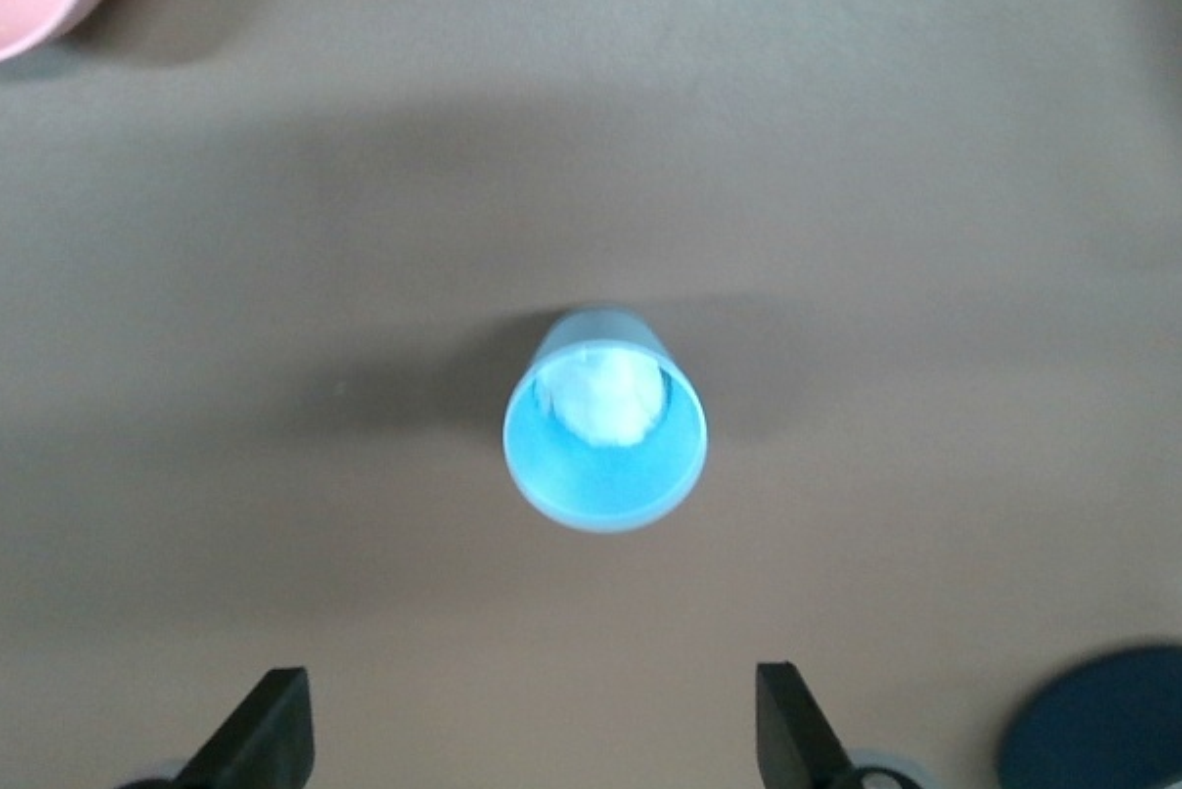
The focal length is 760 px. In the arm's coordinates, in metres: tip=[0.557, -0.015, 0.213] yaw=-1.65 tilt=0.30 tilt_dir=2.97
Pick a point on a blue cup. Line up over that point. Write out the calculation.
Blue cup: at (605, 425)
Going straight down, the gripper lands at: (569, 354)
Gap right in the image ≈ 0.017 m
Gap up in the image ≈ -0.035 m
Image right, in the arm's axes = (cos(yaw), sin(yaw)) = (cos(-1.65), sin(-1.65)) = (-0.079, -0.997)
Image up, in the arm's axes = (-sin(yaw), cos(yaw)) = (0.997, -0.079)
Move = gap right * image right + gap up * image up = 0.017 * (-0.079, -0.997) + (-0.035) * (0.997, -0.079) = (-0.036, -0.014) m
Target = tip + move = (0.557, -0.015) + (-0.036, -0.014) = (0.521, -0.029) m
Length of the move = sqrt((-0.036)^2 + (-0.014)^2) = 0.039 m
Lined up to begin with (within 0.02 m)? 0.039 >= 0.02, so no
